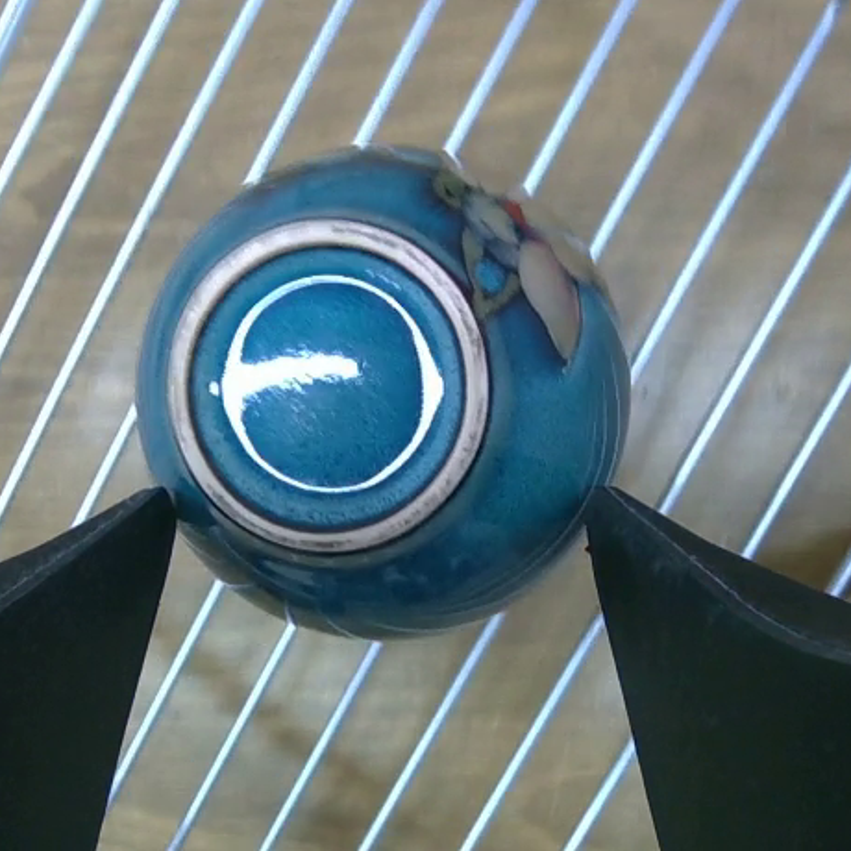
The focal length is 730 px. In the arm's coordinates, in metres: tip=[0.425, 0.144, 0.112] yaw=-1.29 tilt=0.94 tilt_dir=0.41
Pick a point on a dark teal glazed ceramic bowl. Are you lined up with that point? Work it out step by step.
Dark teal glazed ceramic bowl: at (383, 365)
Going straight down, the gripper lands at: (376, 507)
Gap right in the picture ≈ 0.007 m
Gap up in the picture ≈ 0.025 m
Picture right, in the arm's axes = (cos(yaw), sin(yaw)) = (cos(-1.29), sin(-1.29)) = (0.277, -0.961)
Picture up, in the arm's axes = (-sin(yaw), cos(yaw)) = (0.961, 0.277)
Move = gap right × picture right + gap up × picture up = 0.007 × (0.277, -0.961) + 0.025 × (0.961, 0.277) = (0.026, 0.000) m
Target = tip + move = (0.425, 0.144) + (0.026, 0.000) = (0.451, 0.144) m
Length of the move = √(0.026² + 0.000²) = 0.026 m
Lined up (within 0.02 m)? 0.026 ≥ 0.02, so no
